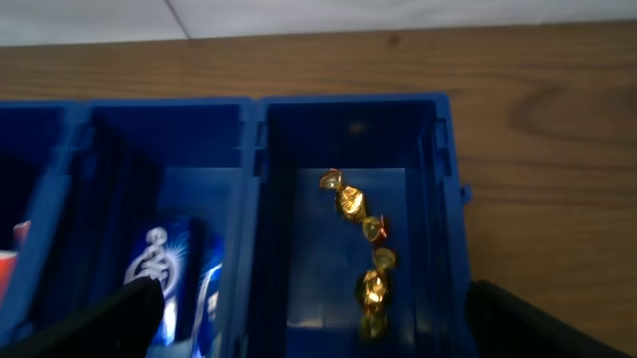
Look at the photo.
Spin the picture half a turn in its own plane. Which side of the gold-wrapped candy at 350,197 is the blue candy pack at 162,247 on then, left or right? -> right
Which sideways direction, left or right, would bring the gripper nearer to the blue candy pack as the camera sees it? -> left
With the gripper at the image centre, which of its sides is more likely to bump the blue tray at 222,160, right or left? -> left
